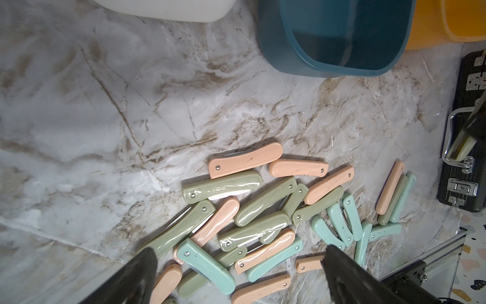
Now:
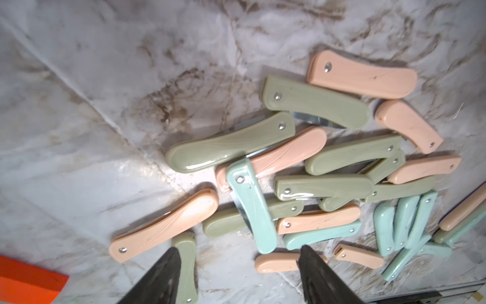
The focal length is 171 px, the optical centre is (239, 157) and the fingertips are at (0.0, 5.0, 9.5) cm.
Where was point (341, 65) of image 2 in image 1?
[225, 162]
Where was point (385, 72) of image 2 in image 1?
[256, 153]
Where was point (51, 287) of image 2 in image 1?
out of view
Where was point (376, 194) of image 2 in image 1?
[300, 216]
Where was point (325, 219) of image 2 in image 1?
[268, 249]
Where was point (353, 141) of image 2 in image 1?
[263, 192]
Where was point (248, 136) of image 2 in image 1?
[185, 223]
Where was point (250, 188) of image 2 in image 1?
[195, 256]
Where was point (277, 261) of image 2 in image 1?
[246, 294]
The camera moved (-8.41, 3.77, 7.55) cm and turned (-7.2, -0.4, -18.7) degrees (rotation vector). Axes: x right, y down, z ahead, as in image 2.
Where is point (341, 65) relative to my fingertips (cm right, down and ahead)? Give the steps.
Match in image 1: (225, 162)
Lens distortion: small
Without the rotation = (225, 162) rotated by (7.2, 0.4, 18.7) degrees = (229, 136)
Disparity in x = 229 - 341 = -112 px
Pixels from centre = 229 - 239 = -10 px
Depth = (focal length · move right - pixels from centre · move ahead) / disparity = (171 · (-8.41) - (-10) · 7.55) / (-112) = (-1438.11 - (-75.5)) / (-112) = -1362.61 / (-112) = 12.2 cm
Right of the camera ≈ 7.3 cm
Down from the camera ≈ -6.2 cm
Offset = (right, down, depth) - fingertips = (7.3, -6.2, 12.2) - (0.0, 5.0, 9.5) = (7.3, -11.2, 2.7) cm
Between the fingers? no
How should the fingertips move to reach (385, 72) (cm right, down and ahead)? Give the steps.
Match in image 1: (256, 153)
Lens distortion: small
Without the rotation = (256, 153) rotated by (7.2, 0.4, 18.7) degrees = (261, 138)
Disparity in x = 261 - 385 = -124 px
Pixels from centre = 261 - 239 = 22 px
Depth = (focal length · move right - pixels from centre · move ahead) / disparity = (171 · (-8.41) - 22 · 7.55) / (-124) = (-1438.11 - 166.1) / (-124) = -1604.21 / (-124) = 12.9 cm
Right of the camera ≈ 11.0 cm
Down from the camera ≈ -6.1 cm
Offset = (right, down, depth) - fingertips = (11.0, -6.1, 12.9) - (0.0, 5.0, 9.5) = (11.0, -11.1, 3.4) cm
Between the fingers? no
